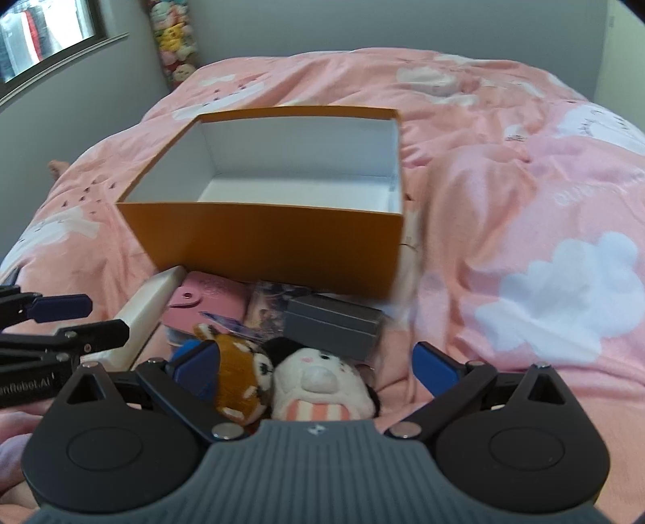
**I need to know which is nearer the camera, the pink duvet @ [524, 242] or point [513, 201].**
Looks like the pink duvet @ [524, 242].

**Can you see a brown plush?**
Yep.

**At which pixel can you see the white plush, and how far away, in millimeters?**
[319, 387], 202 mm

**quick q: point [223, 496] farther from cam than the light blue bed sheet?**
I can't tell, because I don't see any light blue bed sheet.

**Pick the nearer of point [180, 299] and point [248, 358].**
Point [248, 358].

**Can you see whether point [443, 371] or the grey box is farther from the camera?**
My answer is the grey box.

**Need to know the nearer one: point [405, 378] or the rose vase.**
No rose vase in view, so I can't say.

